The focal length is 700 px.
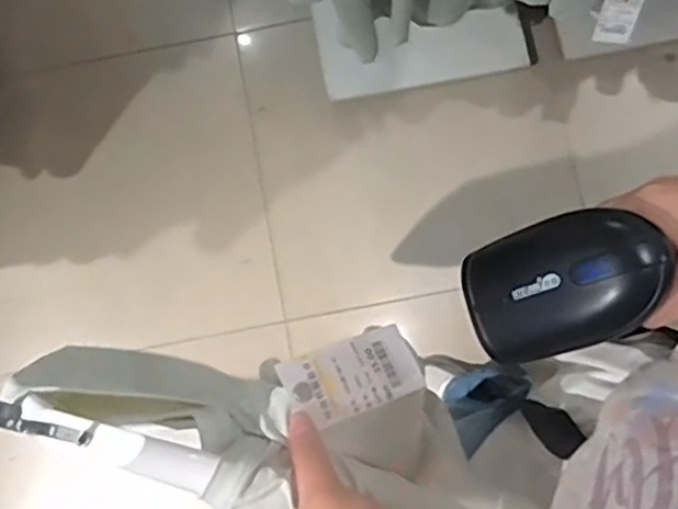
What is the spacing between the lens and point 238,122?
1.408 metres

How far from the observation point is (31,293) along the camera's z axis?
1.361 m

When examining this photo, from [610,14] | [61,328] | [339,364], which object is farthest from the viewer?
[61,328]

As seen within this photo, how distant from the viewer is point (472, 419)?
70.1cm

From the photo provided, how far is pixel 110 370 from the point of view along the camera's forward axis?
0.646m

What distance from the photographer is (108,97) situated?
1.423 meters

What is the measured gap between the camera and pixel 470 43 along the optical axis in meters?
1.363

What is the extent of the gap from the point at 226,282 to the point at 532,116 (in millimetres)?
713

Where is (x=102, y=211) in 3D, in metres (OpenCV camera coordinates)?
(-0.470, -0.086, 1.388)

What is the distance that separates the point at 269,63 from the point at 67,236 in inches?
20.96

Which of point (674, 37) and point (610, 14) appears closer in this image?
point (610, 14)

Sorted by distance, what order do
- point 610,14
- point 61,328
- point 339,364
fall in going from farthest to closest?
point 61,328 > point 610,14 > point 339,364

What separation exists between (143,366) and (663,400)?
504 mm

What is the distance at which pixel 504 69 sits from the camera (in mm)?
1415

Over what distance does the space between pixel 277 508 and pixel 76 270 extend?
1.110 m

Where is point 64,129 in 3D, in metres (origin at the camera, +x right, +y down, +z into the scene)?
(-0.557, -0.253, 1.417)

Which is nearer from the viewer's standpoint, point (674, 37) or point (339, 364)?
point (339, 364)

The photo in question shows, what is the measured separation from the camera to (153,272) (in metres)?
1.362

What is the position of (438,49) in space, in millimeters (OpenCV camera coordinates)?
(194, -399, 1363)

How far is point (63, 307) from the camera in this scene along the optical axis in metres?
1.353

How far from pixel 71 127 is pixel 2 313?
39.1 centimetres

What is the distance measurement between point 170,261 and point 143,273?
0.191 feet

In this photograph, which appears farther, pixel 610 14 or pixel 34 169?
pixel 34 169
